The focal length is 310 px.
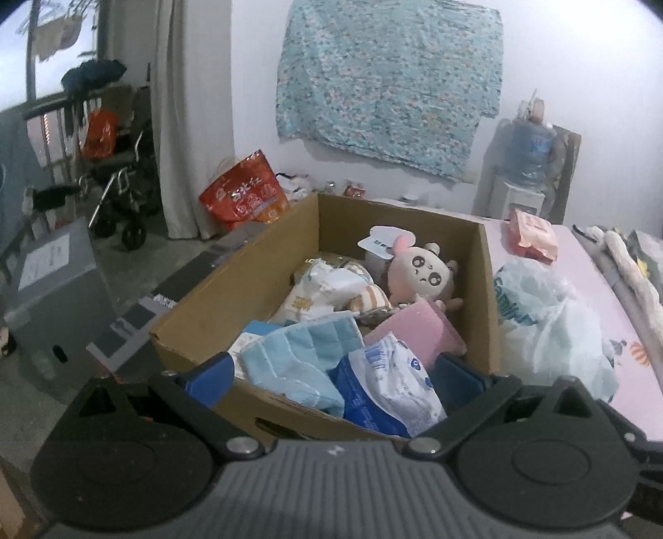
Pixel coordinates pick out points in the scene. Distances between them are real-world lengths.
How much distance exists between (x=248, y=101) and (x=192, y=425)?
187.2 centimetres

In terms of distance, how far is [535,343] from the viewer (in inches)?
10.03

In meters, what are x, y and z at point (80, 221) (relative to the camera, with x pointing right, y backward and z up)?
(-1.169, -1.060, 0.301)

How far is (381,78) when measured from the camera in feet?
5.381

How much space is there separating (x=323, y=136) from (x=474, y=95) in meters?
1.038

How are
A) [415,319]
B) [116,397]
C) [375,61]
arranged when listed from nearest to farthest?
[116,397] < [415,319] < [375,61]

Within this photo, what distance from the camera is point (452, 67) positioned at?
1491 millimetres

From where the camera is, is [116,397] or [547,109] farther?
[547,109]

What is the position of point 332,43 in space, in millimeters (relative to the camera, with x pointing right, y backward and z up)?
(-8, -1569, 1576)

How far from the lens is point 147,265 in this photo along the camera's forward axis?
1.436 m

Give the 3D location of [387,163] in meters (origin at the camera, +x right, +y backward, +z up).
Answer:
(0.350, -1.931, 0.817)

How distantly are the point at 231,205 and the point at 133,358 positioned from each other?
1246 mm

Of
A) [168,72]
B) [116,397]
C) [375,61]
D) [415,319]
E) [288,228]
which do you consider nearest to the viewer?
[116,397]

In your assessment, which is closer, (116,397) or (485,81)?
(116,397)

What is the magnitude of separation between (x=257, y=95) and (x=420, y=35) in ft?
3.611

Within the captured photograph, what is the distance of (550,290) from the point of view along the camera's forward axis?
307mm

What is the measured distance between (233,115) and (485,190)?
1.632 metres

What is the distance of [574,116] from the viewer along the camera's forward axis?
4.439 feet

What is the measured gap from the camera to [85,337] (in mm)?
707

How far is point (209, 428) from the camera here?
0.215 feet

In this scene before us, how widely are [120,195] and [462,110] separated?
7.205 feet

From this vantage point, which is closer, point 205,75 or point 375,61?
point 205,75

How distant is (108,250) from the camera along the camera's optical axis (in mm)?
1571
